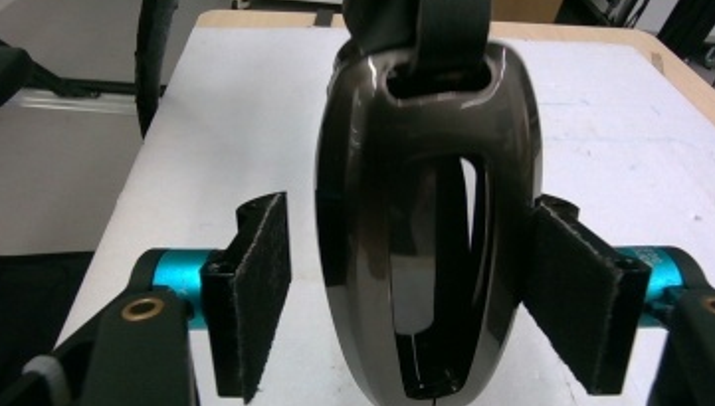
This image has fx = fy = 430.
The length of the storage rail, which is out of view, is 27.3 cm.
Prompt: Checking: how far is the dark glossy oval clasp at <373, 216> from my camera right now in centimeters? Reply in plain English.
Response: The camera is separated from the dark glossy oval clasp at <373, 216> by 8.8 cm.

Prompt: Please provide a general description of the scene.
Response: A dark, glossy oval object with an opening in its middle and a black strap at its top is positioned between two black gripper pads. Behind it is a table with a white surface and a light wood-coloured edge. A grey floor and some dark items are visible around the table.

Prompt: please estimate depth for the point at <6, 339>
Measure in centimeters. Reply in plain English.
Response: The point at <6, 339> appears at a camera distance of 38.0 cm.

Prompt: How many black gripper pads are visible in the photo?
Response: Two pads.

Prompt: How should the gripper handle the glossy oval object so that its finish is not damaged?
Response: It should close its padded jaws gently and evenly on the object's sides to avoid scratching the shiny surface.

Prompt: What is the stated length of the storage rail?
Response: 27.3 cm.

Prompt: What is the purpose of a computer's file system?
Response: A file system organises how data is stored on and retrieved from a storage device.

